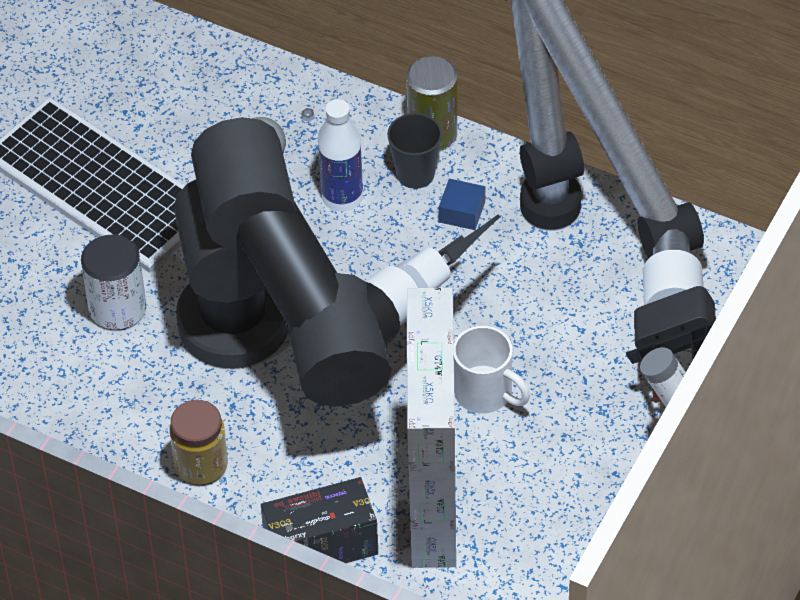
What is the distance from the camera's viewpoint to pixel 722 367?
3496 millimetres

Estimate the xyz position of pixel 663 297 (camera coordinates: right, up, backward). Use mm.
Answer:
(324, 3, -3933)

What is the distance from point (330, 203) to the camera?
13.685 feet

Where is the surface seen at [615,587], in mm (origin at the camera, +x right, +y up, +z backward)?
(229, -306, -3403)

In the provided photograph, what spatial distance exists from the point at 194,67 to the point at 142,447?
625 mm

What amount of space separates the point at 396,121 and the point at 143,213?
13.79 inches

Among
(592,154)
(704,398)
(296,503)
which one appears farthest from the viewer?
(592,154)

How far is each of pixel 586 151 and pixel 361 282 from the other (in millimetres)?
1299

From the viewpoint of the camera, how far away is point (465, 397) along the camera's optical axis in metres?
3.96

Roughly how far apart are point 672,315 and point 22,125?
0.94 metres

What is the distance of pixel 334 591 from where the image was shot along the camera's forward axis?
352.7 cm

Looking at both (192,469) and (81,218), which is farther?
(81,218)

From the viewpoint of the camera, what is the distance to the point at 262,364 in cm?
403.1

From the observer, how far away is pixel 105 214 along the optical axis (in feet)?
13.66

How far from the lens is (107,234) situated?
414.5cm

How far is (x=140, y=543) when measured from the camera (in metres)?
3.67
